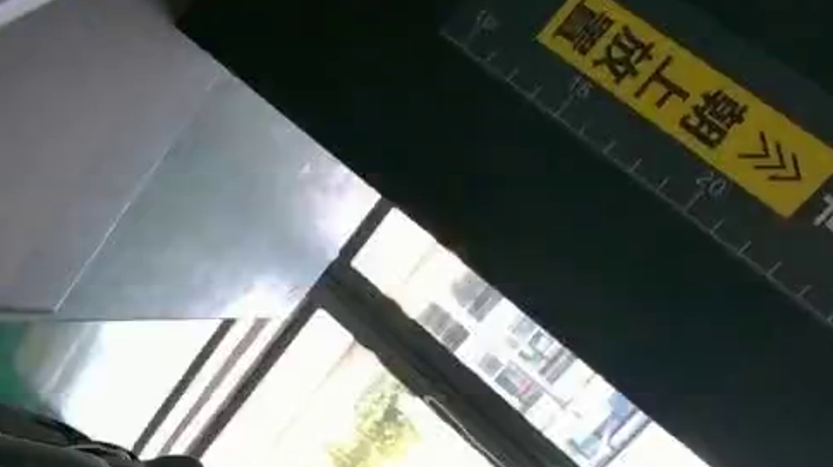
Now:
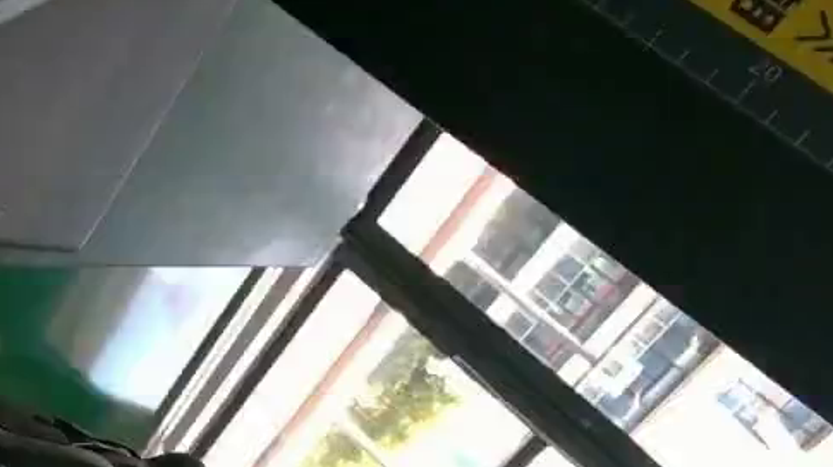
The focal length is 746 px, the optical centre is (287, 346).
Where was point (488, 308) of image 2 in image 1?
[458, 348]
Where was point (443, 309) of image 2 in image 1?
[414, 351]
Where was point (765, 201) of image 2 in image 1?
[711, 305]
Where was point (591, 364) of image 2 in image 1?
[560, 406]
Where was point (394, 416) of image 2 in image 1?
[366, 450]
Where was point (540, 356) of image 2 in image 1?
[510, 397]
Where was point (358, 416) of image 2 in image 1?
[329, 453]
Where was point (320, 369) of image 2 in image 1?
[292, 406]
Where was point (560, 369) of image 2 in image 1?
[530, 411]
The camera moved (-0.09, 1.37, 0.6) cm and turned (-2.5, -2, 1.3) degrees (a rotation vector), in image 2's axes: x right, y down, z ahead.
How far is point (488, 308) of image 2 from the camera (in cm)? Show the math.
Same point in image 1: (458, 348)
Lens distortion: small
With the camera's turn undone = (458, 348) rotated by (2.5, 2, -1.3) degrees = (485, 311)
Disparity in x = 485 - 488 = -3 px, too small to triangulate
Depth by eye ≈ 276.8 cm
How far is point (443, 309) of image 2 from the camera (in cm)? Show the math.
Same point in image 1: (414, 351)
Lens distortion: small
With the camera's turn undone = (414, 351) rotated by (2.5, 2, -1.3) degrees = (441, 315)
Disparity in y = 315 - 309 = 6 px, too small to triangulate
Depth by eye ≈ 281.1 cm
